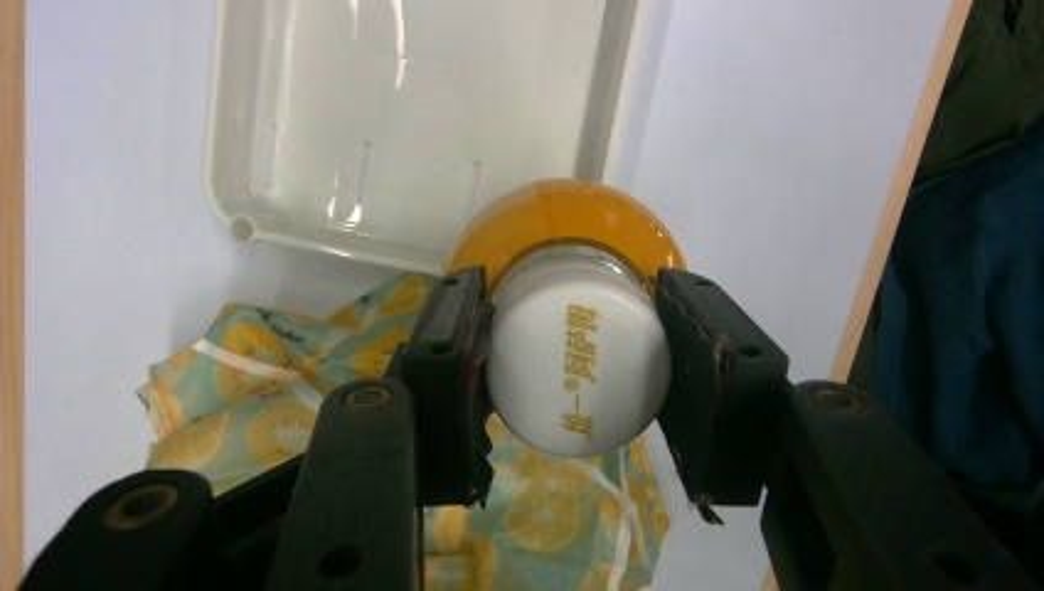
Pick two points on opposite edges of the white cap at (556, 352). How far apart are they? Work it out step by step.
Actual size ≈ 2.9 cm
Opposite edges: (491, 352), (668, 352)
Size in the image = 668 − 491 = 177 px
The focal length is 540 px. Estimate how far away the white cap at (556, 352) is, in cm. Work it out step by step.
Depth = focal length × actual size / size in the image = 540 × 2.9 / 177 = 8.8 cm
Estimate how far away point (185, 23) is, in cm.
29.6
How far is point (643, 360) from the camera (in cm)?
8.8
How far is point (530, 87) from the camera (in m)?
0.291
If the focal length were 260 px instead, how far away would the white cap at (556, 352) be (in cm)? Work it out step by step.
Depth = focal length × actual size / size in the image = 260 × 2.9 / 177 = 4.3 cm
